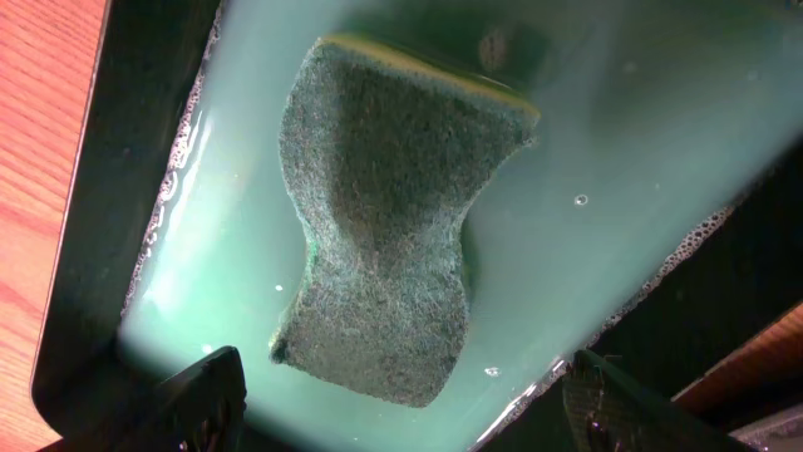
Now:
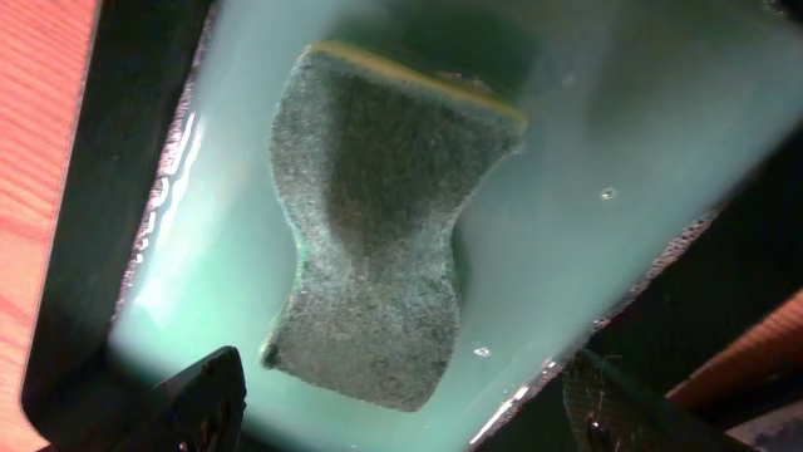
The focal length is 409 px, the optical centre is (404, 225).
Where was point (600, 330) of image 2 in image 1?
[611, 327]
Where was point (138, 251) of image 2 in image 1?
[148, 245]
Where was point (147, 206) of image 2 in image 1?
[157, 200]
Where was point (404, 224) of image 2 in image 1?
[414, 218]
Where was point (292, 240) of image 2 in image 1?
[302, 234]
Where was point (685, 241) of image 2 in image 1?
[699, 238]
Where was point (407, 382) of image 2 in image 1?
[416, 377]
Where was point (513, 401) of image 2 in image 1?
[522, 398]
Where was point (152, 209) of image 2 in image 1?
[162, 203]
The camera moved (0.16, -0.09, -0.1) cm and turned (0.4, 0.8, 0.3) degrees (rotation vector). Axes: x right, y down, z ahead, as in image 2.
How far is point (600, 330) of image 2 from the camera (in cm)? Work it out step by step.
In image 1: (611, 327)
Lens distortion: small
Without the rotation = (611, 327) rotated by (-0.4, -0.8, -0.3) degrees = (605, 328)
Disparity in x = 605 - 600 = 5 px, too small to triangulate
Estimated depth ≈ 15.9 cm
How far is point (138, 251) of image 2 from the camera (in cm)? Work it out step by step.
In image 1: (148, 245)
Lens distortion: small
Without the rotation = (148, 245) rotated by (-0.4, -0.8, -0.3) degrees = (140, 249)
Disparity in x = 140 - 138 = 2 px, too small to triangulate
Estimated depth ≈ 17.5 cm
